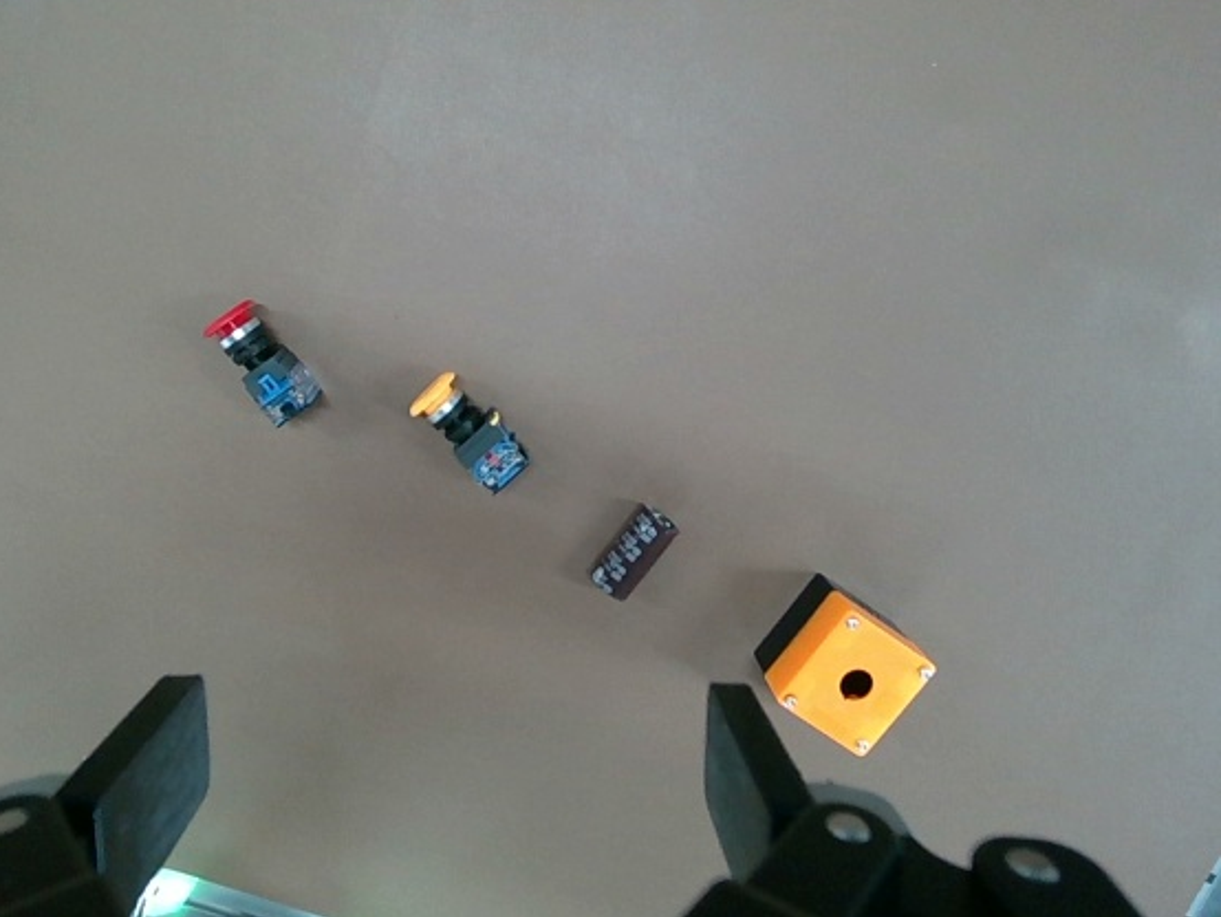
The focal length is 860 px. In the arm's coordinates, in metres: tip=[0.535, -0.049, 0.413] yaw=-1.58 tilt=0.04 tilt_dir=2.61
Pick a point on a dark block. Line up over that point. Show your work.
Dark block: pixel (631, 549)
Spot straight below the gripper: (511, 389)
Gap right in the image: about 0.078 m
Gap up in the image: about -0.106 m
Image right, in the arm's axes = (cos(yaw), sin(yaw)) = (cos(-1.58), sin(-1.58)) = (-0.009, -1.000)
Image up, in the arm's axes = (-sin(yaw), cos(yaw)) = (1.000, -0.009)
Move = gap right * image right + gap up * image up = 0.078 * (-0.009, -1.000) + (-0.106) * (1.000, -0.009) = (-0.107, -0.077) m
New position = tip + move = (0.535, -0.049) + (-0.107, -0.077) = (0.428, -0.126) m
Length of the move = sqrt((-0.107)^2 + (-0.077)^2) = 0.132 m
Lined up already (within 0.02 m)? 0.132 >= 0.02, so no
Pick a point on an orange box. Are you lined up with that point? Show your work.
Orange box: pixel (845, 666)
Spot straight below the gripper: (511, 389)
Gap right in the image: about 0.210 m
Gap up in the image: about -0.172 m
Image right, in the arm's axes = (cos(yaw), sin(yaw)) = (cos(-1.58), sin(-1.58)) = (-0.009, -1.000)
Image up, in the arm's axes = (-sin(yaw), cos(yaw)) = (1.000, -0.009)
Move = gap right * image right + gap up * image up = 0.210 * (-0.009, -1.000) + (-0.172) * (1.000, -0.009) = (-0.174, -0.208) m
New position = tip + move = (0.535, -0.049) + (-0.174, -0.208) = (0.361, -0.257) m
Length of the move = sqrt((-0.174)^2 + (-0.208)^2) = 0.271 m
Lined up (within 0.02 m)? 0.271 >= 0.02, so no
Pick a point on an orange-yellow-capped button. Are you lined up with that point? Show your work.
Orange-yellow-capped button: pixel (470, 428)
Spot straight below the gripper: (511, 389)
Gap right in the image: about -0.027 m
Gap up in the image: about -0.022 m
Image right, in the arm's axes = (cos(yaw), sin(yaw)) = (cos(-1.58), sin(-1.58)) = (-0.009, -1.000)
Image up, in the arm's axes = (-sin(yaw), cos(yaw)) = (1.000, -0.009)
Move = gap right * image right + gap up * image up = -0.027 * (-0.009, -1.000) + (-0.022) * (1.000, -0.009) = (-0.022, 0.027) m
New position = tip + move = (0.535, -0.049) + (-0.022, 0.027) = (0.513, -0.022) m
Length of the move = sqrt((-0.022)^2 + 0.027^2) = 0.035 m
Lined up (within 0.02 m)? 0.035 >= 0.02, so no
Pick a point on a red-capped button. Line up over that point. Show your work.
Red-capped button: pixel (265, 364)
Spot straight below the gripper: (511, 389)
Gap right in the image: about -0.154 m
Gap up in the image: about 0.023 m
Image right, in the arm's axes = (cos(yaw), sin(yaw)) = (cos(-1.58), sin(-1.58)) = (-0.009, -1.000)
Image up, in the arm's axes = (-sin(yaw), cos(yaw)) = (1.000, -0.009)
Move = gap right * image right + gap up * image up = -0.154 * (-0.009, -1.000) + 0.023 * (1.000, -0.009) = (0.024, 0.154) m
New position = tip + move = (0.535, -0.049) + (0.024, 0.154) = (0.559, 0.105) m
Length of the move = sqrt(0.024^2 + 0.154^2) = 0.156 m
Lined up already (within 0.02 m)? 0.156 >= 0.02, so no
